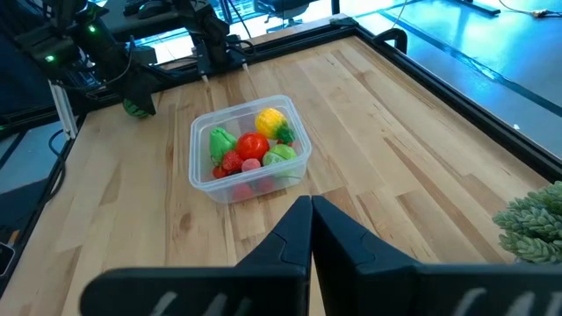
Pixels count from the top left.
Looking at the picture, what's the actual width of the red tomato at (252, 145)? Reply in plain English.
About 5.0 cm.
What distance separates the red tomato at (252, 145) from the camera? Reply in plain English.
Maybe 43.1 cm.
